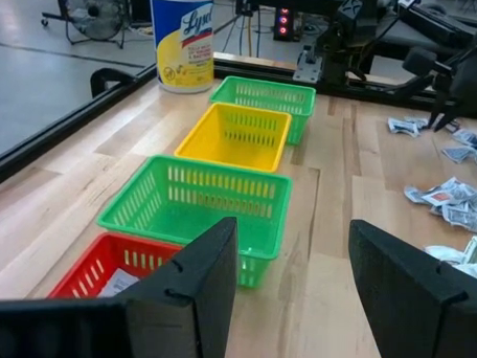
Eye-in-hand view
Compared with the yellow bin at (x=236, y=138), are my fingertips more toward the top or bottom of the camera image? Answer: The fingertips are nearer the bottom of the camera image than the yellow bin at (x=236, y=138).
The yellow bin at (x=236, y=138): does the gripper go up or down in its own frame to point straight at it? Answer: Move down.
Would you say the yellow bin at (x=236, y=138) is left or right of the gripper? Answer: Left!
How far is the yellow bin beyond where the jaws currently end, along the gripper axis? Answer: That'd be 39.3 centimeters.
